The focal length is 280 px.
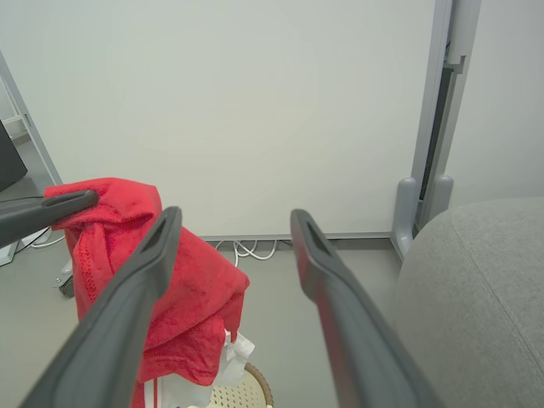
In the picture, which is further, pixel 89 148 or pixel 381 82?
pixel 89 148

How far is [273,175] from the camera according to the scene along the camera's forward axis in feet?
2.361

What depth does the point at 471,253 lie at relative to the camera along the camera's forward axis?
1.153 ft

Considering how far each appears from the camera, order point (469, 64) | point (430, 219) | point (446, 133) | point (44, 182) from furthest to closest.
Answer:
point (44, 182) > point (430, 219) > point (446, 133) > point (469, 64)

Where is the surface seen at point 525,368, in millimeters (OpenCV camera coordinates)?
(207, 135, 239)

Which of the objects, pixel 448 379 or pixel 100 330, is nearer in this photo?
pixel 100 330

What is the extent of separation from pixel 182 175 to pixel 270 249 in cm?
36.0

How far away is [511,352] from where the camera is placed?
25.4cm

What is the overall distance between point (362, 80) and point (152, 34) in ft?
1.487

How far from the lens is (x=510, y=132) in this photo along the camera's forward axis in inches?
25.03

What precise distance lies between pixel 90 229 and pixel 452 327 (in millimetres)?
372

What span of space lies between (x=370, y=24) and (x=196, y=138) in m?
0.437

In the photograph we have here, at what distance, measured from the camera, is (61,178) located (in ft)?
2.485

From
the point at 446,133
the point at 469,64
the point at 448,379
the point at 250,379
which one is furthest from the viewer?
the point at 446,133

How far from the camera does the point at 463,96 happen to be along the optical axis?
1.977 ft

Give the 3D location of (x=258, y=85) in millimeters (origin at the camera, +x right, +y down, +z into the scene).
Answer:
(-31, -259, 604)

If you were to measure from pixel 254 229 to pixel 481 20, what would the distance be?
66.9cm

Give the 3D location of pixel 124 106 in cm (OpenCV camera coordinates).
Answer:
(-36.3, -24.1, 63.7)

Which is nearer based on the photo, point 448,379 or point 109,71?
point 448,379

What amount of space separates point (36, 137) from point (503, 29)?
1106mm

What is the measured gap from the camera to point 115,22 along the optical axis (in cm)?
54.0

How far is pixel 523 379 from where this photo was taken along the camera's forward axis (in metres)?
0.235

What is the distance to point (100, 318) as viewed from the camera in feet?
0.196
